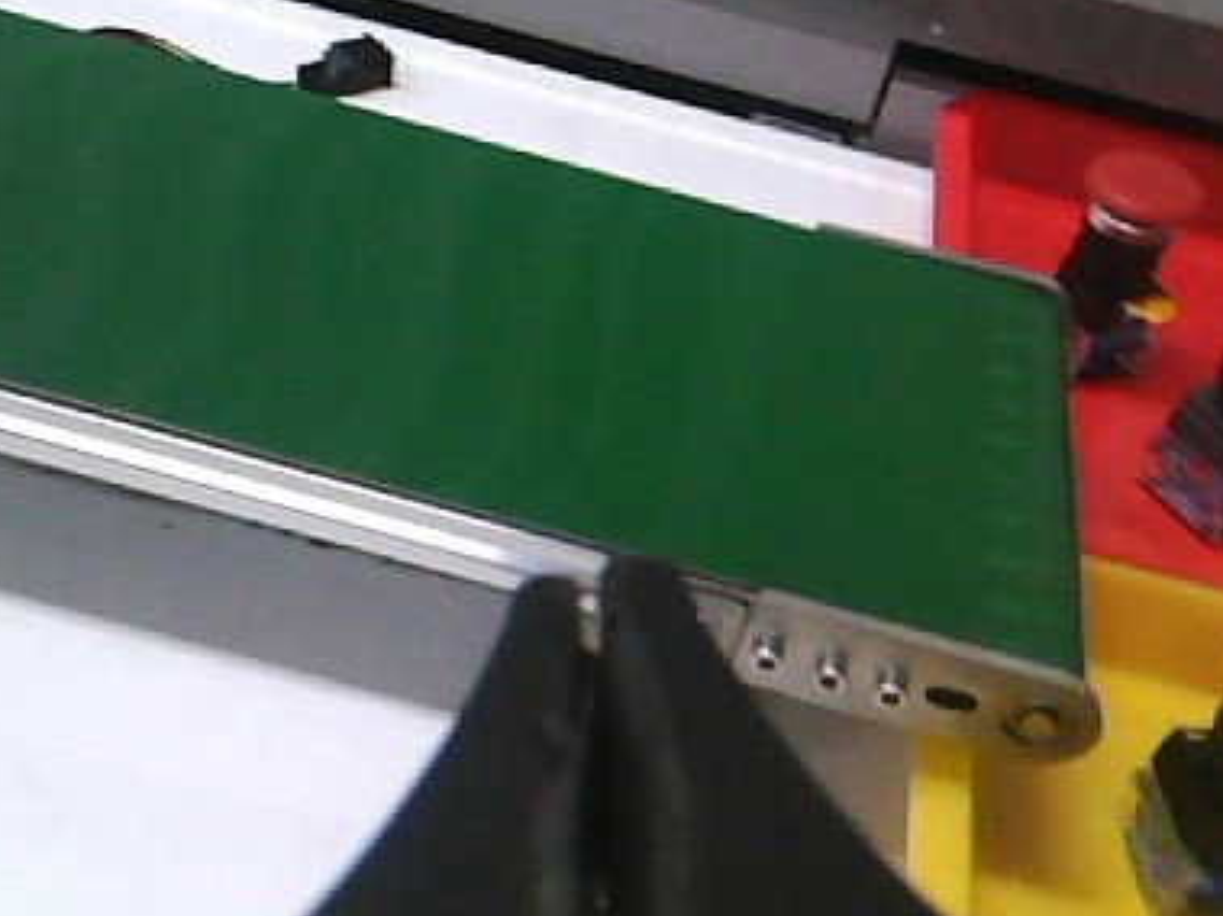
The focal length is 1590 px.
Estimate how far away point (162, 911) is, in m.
0.35
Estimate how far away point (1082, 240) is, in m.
0.53
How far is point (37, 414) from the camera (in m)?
0.37
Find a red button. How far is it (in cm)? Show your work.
Location: (1143, 185)
Opposite edges: (1089, 171), (1199, 207)
Size in pixels = √((1199 − 1089)² + (207 − 171)²) = 116 px
True size ≈ 3.5 cm
Distance from the camera = focal length × true size ÷ size in pixels = 1590 × 3.5 ÷ 116 = 48.0 cm
